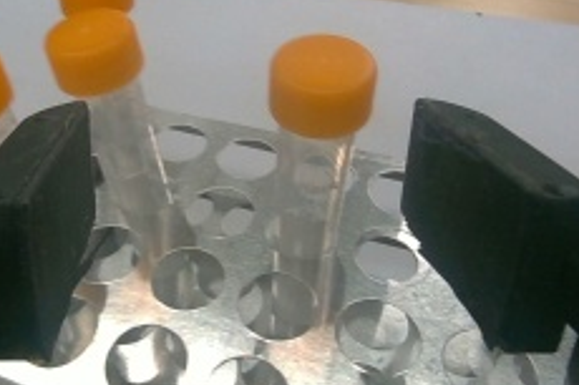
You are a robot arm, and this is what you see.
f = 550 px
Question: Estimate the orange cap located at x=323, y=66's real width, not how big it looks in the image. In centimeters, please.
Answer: 2.0

